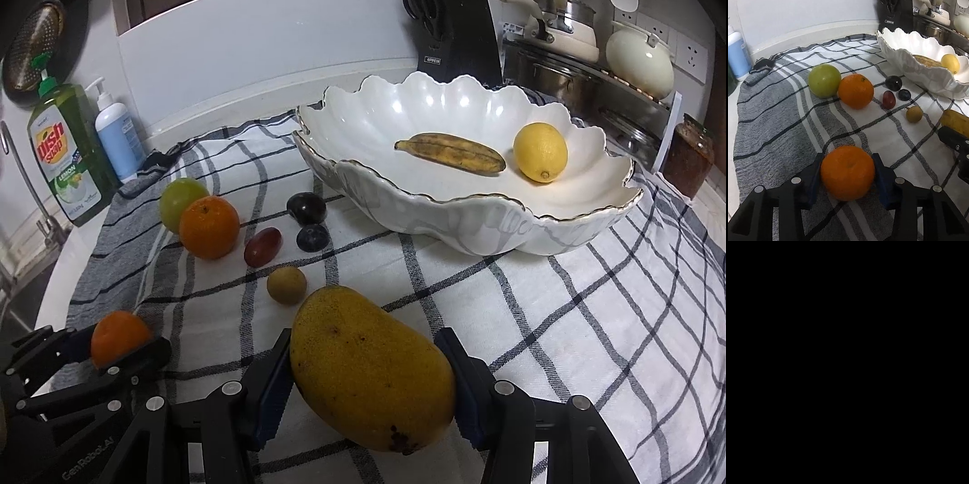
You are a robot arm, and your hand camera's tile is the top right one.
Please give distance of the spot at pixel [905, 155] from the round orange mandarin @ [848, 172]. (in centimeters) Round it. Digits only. 8
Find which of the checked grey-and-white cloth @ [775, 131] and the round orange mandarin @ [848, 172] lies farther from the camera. checked grey-and-white cloth
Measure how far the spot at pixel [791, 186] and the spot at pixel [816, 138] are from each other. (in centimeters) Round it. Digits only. 8
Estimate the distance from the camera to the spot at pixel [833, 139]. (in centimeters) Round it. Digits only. 15
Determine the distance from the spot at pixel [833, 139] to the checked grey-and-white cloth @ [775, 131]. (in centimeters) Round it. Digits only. 8
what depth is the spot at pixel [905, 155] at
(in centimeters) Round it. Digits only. 13
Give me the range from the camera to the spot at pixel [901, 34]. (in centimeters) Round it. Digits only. 29
